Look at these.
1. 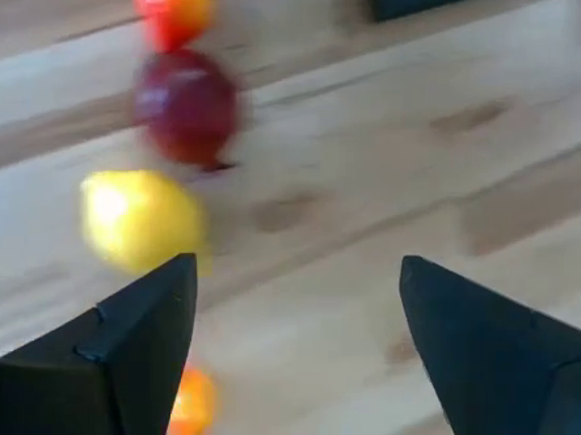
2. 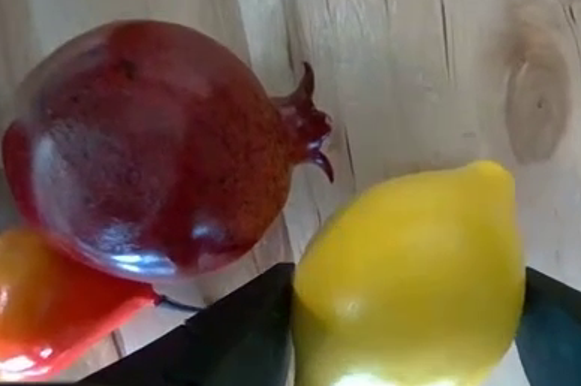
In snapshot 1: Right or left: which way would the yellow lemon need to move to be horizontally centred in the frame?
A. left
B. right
B. right
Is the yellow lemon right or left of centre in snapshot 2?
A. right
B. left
A. right
